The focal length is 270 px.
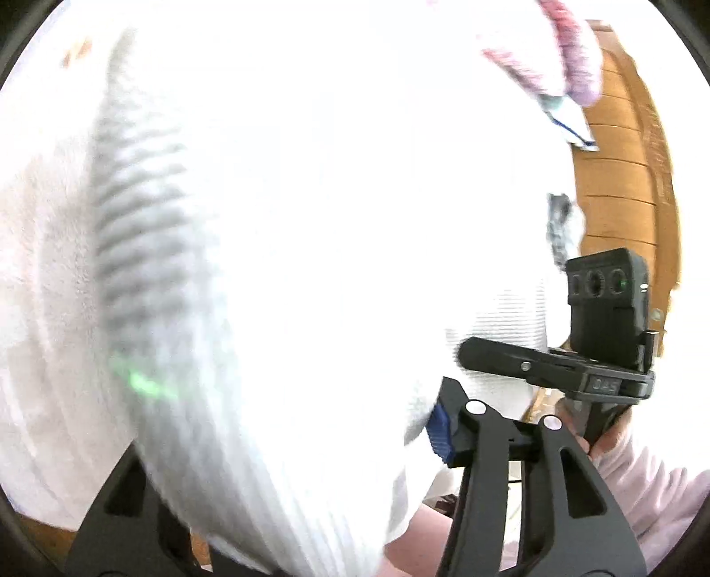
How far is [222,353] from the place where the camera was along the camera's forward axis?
4.8 centimetres

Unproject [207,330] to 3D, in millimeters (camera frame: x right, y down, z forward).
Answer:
(-29, 9, 47)

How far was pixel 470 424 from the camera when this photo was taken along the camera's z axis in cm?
7.1

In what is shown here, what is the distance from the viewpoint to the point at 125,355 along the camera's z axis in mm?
39

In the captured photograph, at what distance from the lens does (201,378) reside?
0.044 m

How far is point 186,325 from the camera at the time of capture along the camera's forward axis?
0.145 feet

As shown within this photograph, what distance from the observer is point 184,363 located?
4.3 cm

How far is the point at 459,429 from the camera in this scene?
7.1cm

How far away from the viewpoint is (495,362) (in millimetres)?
123
